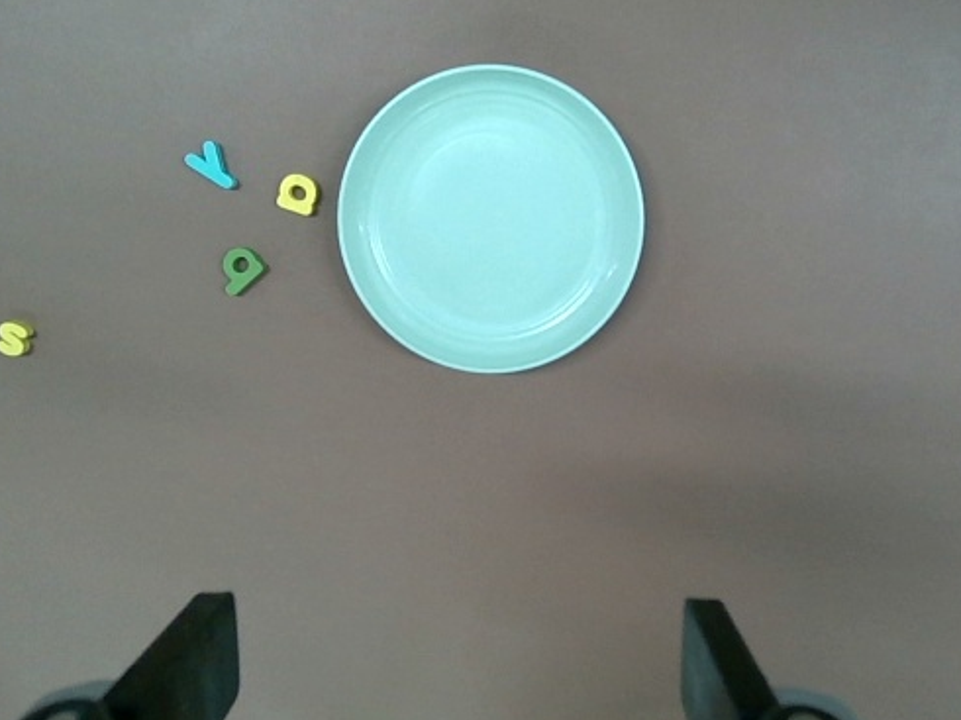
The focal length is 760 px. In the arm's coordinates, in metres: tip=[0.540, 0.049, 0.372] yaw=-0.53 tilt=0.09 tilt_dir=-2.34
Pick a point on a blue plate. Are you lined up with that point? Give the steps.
Blue plate: at (493, 197)
Going straight down, the gripper lands at: (507, 316)
Offset right in the image ≈ -0.009 m
Offset up in the image ≈ 0.082 m
Image right, in the arm's axes = (cos(yaw), sin(yaw)) = (cos(-0.53), sin(-0.53)) = (0.863, -0.506)
Image up, in the arm's axes = (-sin(yaw), cos(yaw)) = (0.506, 0.863)
Move = offset right × image right + offset up × image up = -0.009 × (0.863, -0.506) + 0.082 × (0.506, 0.863) = (0.034, 0.075) m
New position = tip + move = (0.540, 0.049) + (0.034, 0.075) = (0.574, 0.124) m
Distance to move = √(0.034² + 0.075²) = 0.082 m
Lined up (within 0.02 m)? 0.082 ≥ 0.02, so no
